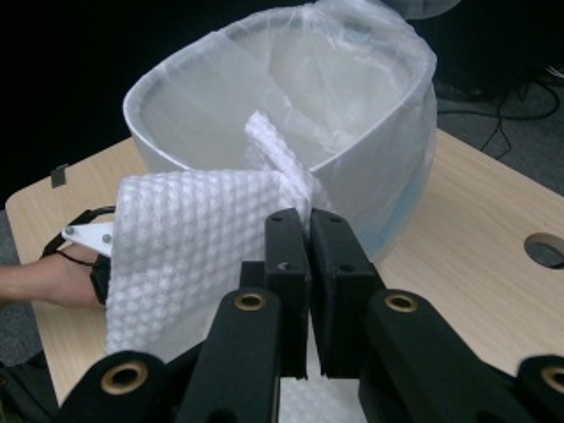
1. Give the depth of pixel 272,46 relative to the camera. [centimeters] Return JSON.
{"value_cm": 34.9}
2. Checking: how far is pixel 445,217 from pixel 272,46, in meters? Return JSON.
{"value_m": 0.293}
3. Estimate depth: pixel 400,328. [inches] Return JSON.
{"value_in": 2.5}
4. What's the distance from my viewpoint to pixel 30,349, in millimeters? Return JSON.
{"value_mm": 1123}
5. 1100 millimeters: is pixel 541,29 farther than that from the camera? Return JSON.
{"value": true}
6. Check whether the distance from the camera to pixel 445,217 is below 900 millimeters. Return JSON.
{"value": true}
